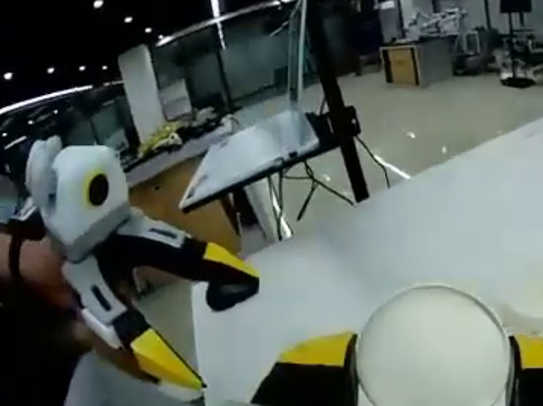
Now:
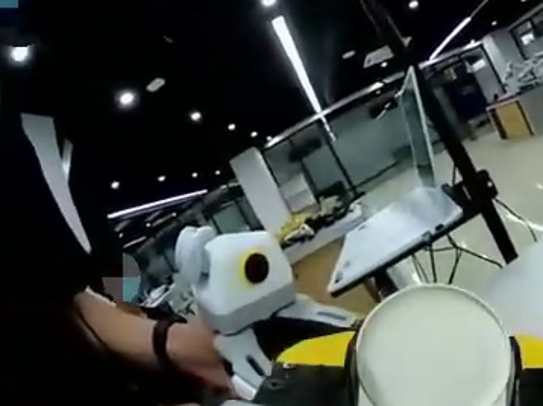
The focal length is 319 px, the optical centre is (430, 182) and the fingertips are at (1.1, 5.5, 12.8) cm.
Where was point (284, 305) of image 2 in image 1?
[120, 223]
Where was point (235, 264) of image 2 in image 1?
[80, 185]
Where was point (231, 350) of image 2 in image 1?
[78, 280]
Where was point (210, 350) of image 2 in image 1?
[59, 277]
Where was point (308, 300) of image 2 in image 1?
[142, 216]
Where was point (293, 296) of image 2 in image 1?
[128, 212]
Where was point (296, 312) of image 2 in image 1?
[130, 229]
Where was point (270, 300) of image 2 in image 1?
[109, 220]
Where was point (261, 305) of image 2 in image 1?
[101, 226]
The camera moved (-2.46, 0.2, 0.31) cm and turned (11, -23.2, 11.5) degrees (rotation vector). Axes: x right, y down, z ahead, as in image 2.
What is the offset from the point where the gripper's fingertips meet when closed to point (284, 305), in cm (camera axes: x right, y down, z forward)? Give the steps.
Same point in image 1: (120, 223)
Lens distortion: too large to triangulate
Estimated depth: about 22.6 cm
Right of the camera: about -11.9 cm
Down from the camera: about 10.0 cm
From the fingertips = (right, down, depth) - fingertips = (-11.9, 10.0, 22.6) - (1.1, 5.5, 12.8) = (-13.0, 4.5, 9.8) cm
If I closed now, would that point be between the fingertips? no
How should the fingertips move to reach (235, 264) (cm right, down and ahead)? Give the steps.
Same point in image 1: (80, 185)
Lens distortion: too large to triangulate
Estimated depth: about 19.6 cm
Right of the camera: about -14.2 cm
Down from the camera: about 6.0 cm
From the fingertips = (right, down, depth) - fingertips = (-14.2, 6.0, 19.6) - (1.1, 5.5, 12.8) = (-15.3, 0.5, 6.8) cm
If I closed now, would that point be between the fingertips? no
